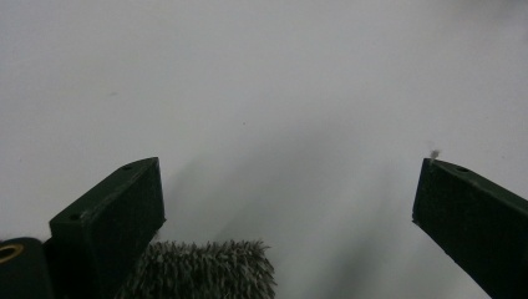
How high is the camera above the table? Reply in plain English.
It's 4.8 inches up.
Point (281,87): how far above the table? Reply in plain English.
Its height is 0.0 inches.
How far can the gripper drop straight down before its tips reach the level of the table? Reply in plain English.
The tips are 0.8 inches up.
